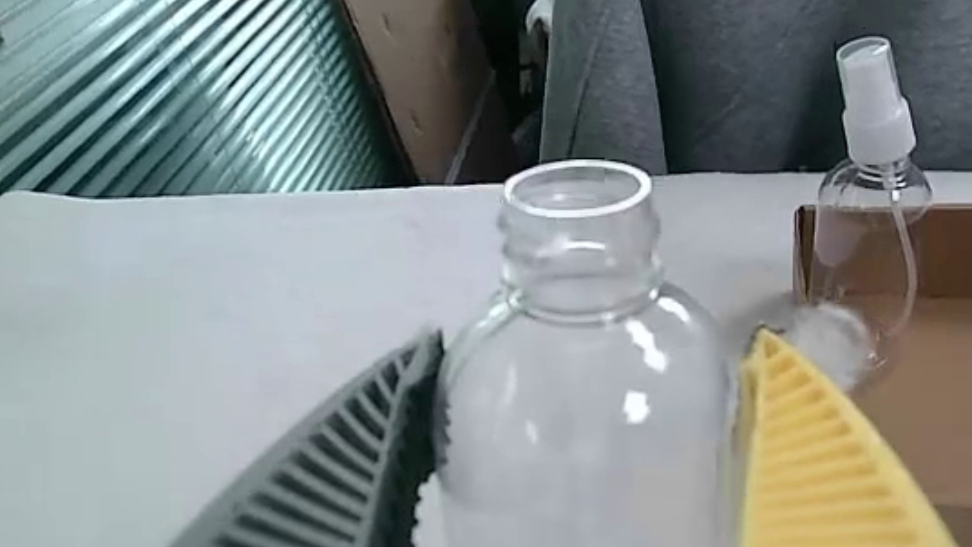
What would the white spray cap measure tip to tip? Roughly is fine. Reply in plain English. Best guess, 47mm.
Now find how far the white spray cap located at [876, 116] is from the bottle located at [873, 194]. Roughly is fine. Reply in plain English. ~30mm
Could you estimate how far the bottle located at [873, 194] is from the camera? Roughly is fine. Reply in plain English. Approximately 306mm.
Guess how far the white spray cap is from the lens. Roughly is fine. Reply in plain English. Depth: 294mm.
